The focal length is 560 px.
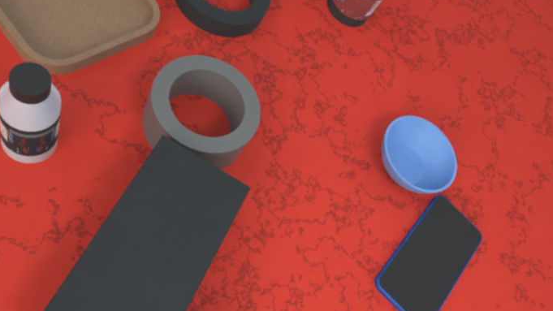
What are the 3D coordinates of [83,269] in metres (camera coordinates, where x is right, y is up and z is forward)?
(-0.149, -0.088, 0.433)

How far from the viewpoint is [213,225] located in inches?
19.26

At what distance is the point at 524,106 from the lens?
809 mm

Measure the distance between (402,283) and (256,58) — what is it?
0.990 feet

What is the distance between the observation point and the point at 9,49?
551 millimetres

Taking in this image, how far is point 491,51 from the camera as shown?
0.835 meters

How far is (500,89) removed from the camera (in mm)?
805

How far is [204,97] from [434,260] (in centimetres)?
31.1

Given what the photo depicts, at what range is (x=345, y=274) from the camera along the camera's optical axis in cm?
58.1

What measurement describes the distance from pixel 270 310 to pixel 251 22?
32.3cm

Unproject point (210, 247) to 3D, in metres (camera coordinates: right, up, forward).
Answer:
(-0.056, -0.078, 0.479)

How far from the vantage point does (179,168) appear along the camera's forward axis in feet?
1.642

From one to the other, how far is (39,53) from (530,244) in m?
0.605

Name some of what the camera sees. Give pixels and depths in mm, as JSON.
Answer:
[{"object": "phone", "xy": [429, 262], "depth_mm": 617}, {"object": "bottle", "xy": [29, 114], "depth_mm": 444}]

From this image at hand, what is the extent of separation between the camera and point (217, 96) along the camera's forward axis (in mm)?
602
